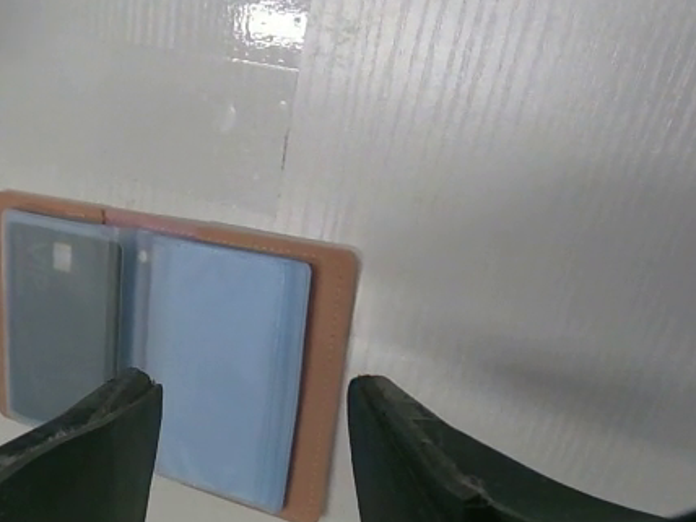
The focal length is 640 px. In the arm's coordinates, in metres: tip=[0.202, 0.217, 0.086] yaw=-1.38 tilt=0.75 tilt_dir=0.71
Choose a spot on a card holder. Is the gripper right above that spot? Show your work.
Card holder: pixel (231, 316)
Spot straight below the gripper: (348, 312)
Offset right in the image ≈ -0.042 m
Offset up in the image ≈ -0.005 m
Image right, in the arm's axes = (cos(yaw), sin(yaw)) = (cos(-1.38), sin(-1.38)) = (0.190, -0.982)
Image up, in the arm's axes = (-sin(yaw), cos(yaw)) = (0.982, 0.190)
Move = offset right × image right + offset up × image up = -0.042 × (0.190, -0.982) + (-0.005) × (0.982, 0.190) = (-0.013, 0.040) m
New position = tip + move = (0.202, 0.217) + (-0.013, 0.040) = (0.189, 0.257) m
Distance to move = √((-0.013)² + 0.040²) = 0.042 m
Lined up (within 0.02 m)? 0.042 ≥ 0.02, so no
